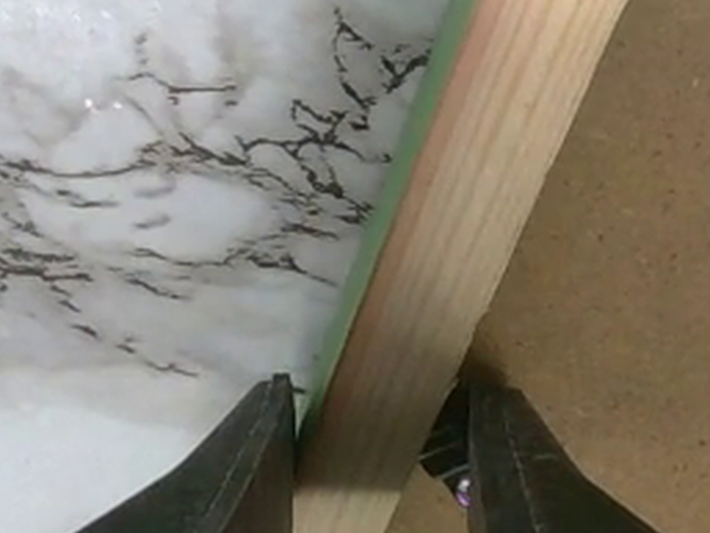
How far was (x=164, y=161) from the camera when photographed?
0.14m

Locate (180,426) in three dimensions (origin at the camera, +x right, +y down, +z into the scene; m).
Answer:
(-0.027, 0.025, 0.170)

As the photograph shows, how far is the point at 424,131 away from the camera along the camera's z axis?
0.422 ft

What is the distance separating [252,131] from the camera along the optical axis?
14.2 centimetres

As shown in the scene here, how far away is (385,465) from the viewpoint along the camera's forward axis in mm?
150

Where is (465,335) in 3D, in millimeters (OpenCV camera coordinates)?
(14, 9, 138)

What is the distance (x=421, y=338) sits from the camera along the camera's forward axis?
0.14 metres

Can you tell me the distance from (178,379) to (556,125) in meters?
0.07

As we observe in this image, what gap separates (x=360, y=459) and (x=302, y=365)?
1.9 cm

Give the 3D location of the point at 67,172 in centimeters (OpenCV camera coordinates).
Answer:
(-3.8, -1.2, 14.7)

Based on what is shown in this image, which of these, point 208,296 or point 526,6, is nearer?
point 526,6

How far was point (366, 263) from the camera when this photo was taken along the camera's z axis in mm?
143

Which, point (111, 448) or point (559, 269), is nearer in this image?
point (559, 269)

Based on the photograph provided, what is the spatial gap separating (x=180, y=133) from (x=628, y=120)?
57 millimetres

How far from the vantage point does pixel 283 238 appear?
151 millimetres

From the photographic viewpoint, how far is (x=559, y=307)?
14.7cm

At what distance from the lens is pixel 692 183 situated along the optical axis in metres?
0.14

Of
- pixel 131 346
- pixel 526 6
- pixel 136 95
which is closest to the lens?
pixel 526 6

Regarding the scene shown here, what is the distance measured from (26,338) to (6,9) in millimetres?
50

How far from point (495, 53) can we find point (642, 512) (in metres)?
0.08

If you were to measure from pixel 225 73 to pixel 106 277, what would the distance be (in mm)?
36

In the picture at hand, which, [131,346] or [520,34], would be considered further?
[131,346]

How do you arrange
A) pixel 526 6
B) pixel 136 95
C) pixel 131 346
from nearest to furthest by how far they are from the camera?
pixel 526 6 < pixel 136 95 < pixel 131 346
